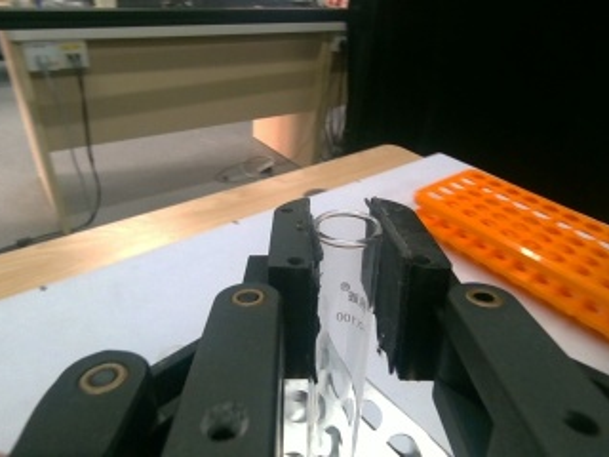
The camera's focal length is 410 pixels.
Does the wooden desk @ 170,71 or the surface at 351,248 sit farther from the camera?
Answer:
the wooden desk @ 170,71
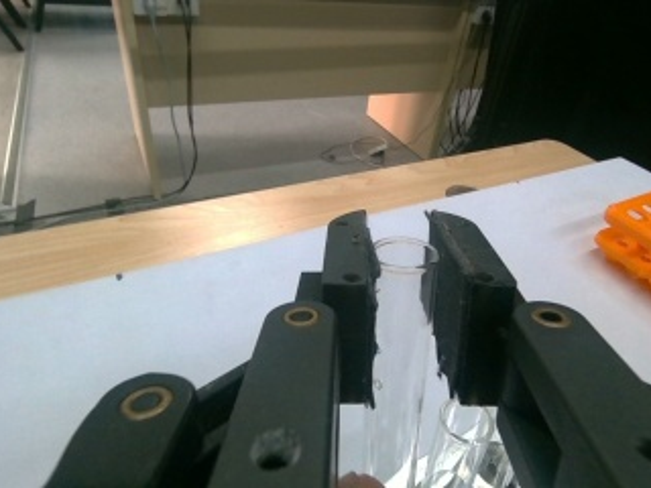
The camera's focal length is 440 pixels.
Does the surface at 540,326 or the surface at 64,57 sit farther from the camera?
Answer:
the surface at 64,57
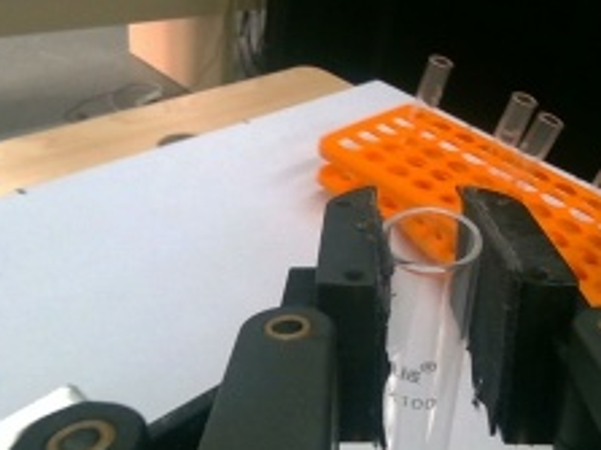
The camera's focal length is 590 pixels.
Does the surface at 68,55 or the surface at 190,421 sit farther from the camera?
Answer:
the surface at 68,55
